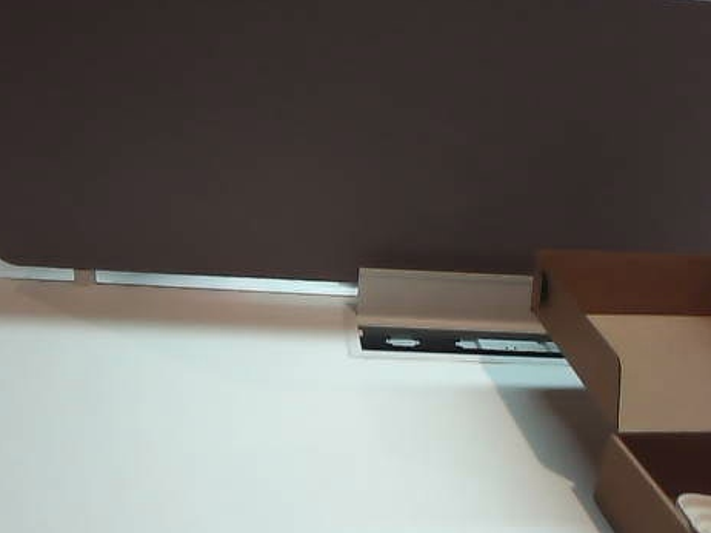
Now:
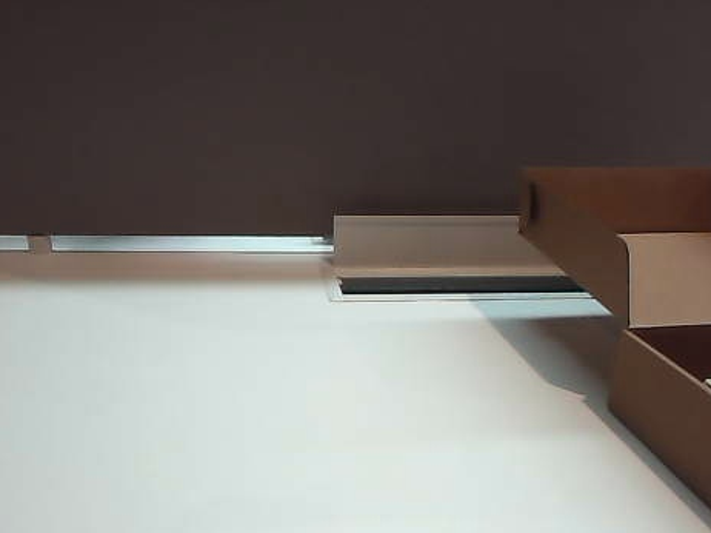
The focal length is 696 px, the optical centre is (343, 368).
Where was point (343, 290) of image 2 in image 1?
[363, 343]
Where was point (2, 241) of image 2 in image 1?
[50, 272]
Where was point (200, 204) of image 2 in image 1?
[235, 248]
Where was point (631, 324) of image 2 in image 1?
[620, 428]
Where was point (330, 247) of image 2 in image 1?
[355, 292]
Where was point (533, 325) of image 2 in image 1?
[536, 397]
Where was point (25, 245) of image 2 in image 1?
[71, 276]
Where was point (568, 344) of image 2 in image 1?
[566, 420]
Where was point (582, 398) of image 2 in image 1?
[571, 485]
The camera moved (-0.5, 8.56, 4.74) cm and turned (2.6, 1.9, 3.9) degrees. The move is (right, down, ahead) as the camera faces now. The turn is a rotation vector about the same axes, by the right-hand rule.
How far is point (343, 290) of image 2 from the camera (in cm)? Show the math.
In image 1: (363, 343)
Lens distortion: small
Without the rotation = (363, 343) rotated by (-2.6, -1.9, -3.9) degrees = (339, 374)
Disparity in y = 374 - 290 = 84 px
Pixels from centre = 374 - 368 = 6 px
Depth = (focal length × move down - pixels from centre × move ahead) / disparity = (696 × 8.56 - 6 × 4.74) / 84 = (5957.76 - 28.44) / 84 = 5929.32 / 84 = 70.6 cm
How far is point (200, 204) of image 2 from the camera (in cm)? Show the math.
In image 1: (235, 248)
Lens distortion: small
Without the rotation = (235, 248) rotated by (-2.6, -1.9, -3.9) degrees = (205, 288)
Disparity in y = 288 - 204 = 84 px
Pixels from centre = 288 - 368 = -80 px
Depth = (focal length × move down - pixels from centre × move ahead) / disparity = (696 × 8.56 - (-80) × 4.74) / 84 = (5957.76 - (-379.2)) / 84 = 6336.96 / 84 = 75.4 cm
